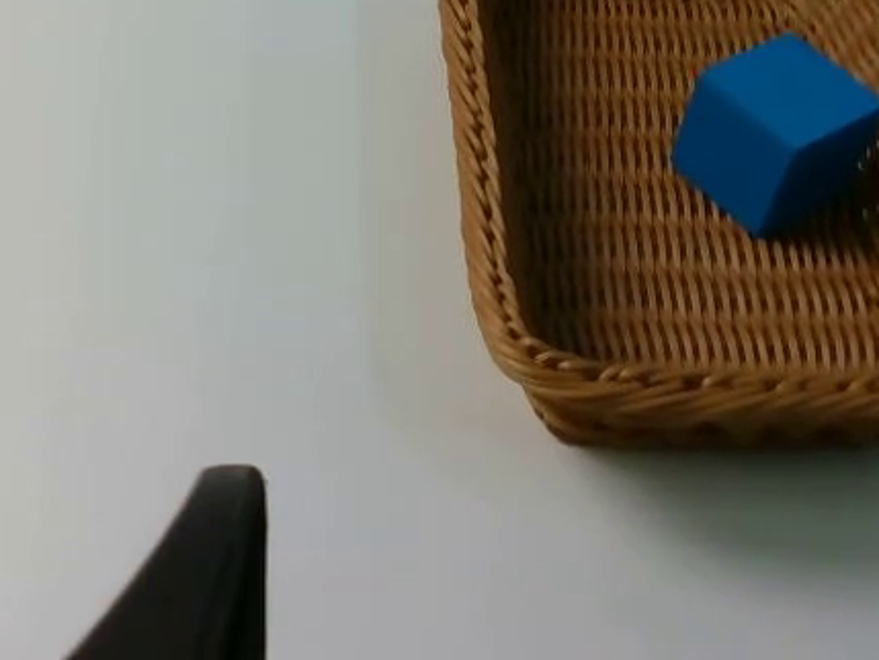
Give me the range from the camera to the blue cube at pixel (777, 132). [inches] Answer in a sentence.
The blue cube at pixel (777, 132) is at a depth of 18.6in.

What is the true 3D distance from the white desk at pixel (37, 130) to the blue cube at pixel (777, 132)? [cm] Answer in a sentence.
The distance of the white desk at pixel (37, 130) from the blue cube at pixel (777, 132) is about 30.3cm.

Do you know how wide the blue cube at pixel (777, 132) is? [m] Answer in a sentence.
Side to side, the width of the blue cube at pixel (777, 132) is about 0.078m.

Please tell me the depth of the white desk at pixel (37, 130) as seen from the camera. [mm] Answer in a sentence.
Measured from the camera, the white desk at pixel (37, 130) is 546mm away.

